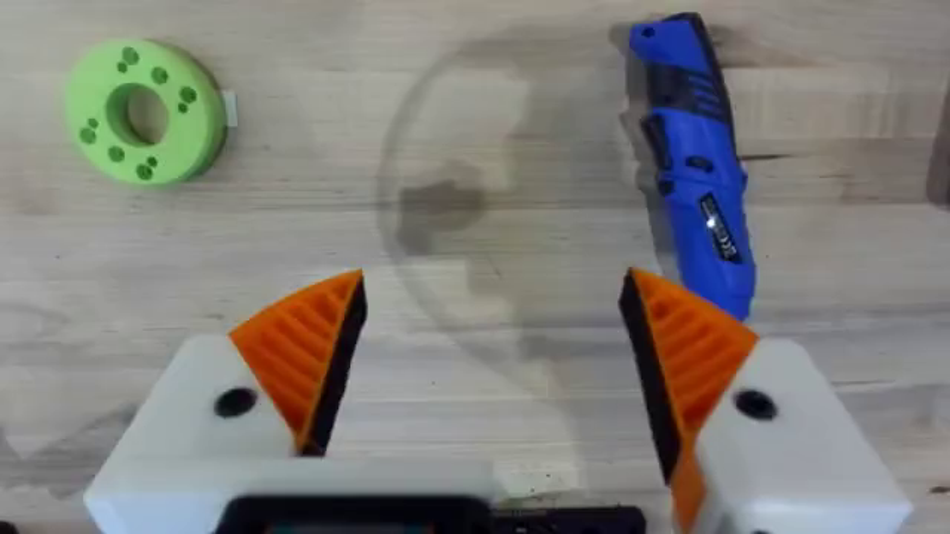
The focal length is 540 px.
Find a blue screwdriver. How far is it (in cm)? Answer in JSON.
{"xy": [690, 178], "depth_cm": 33.3}
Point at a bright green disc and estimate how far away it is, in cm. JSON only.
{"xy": [143, 110], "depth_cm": 35.0}
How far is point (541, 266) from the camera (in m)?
0.385
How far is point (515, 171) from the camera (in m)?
0.368
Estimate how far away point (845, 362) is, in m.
0.410
